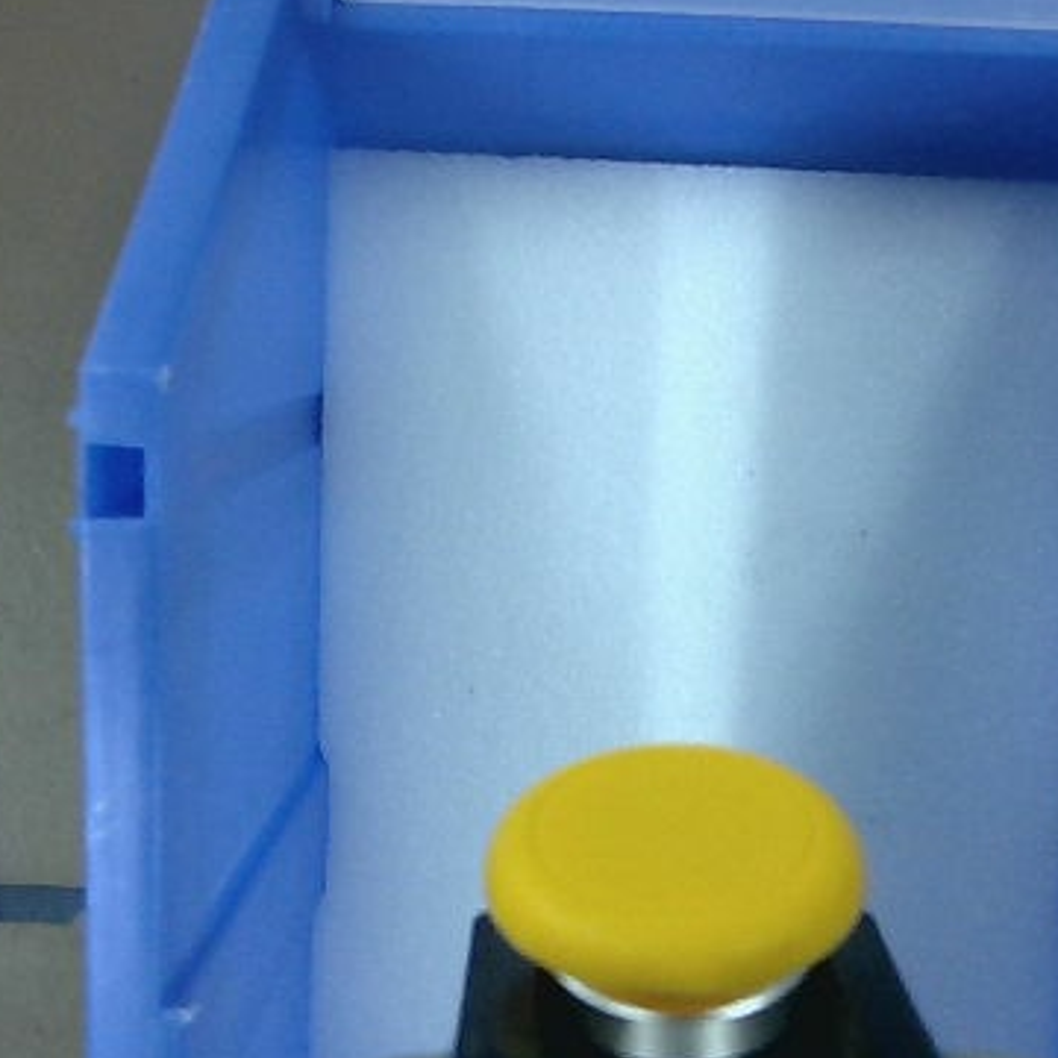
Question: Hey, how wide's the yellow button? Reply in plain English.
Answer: Measured across, the yellow button comes to 39 mm.

